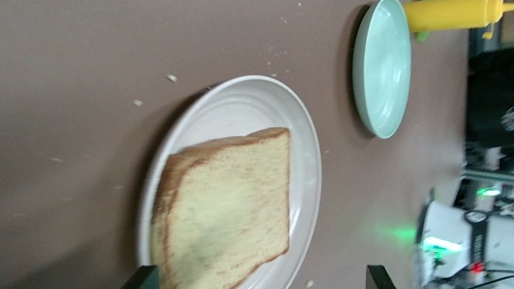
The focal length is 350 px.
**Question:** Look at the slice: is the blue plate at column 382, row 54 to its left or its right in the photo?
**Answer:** Right.

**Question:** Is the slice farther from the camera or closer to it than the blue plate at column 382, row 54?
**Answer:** Closer.

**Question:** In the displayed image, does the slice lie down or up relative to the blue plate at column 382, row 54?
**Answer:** Down.

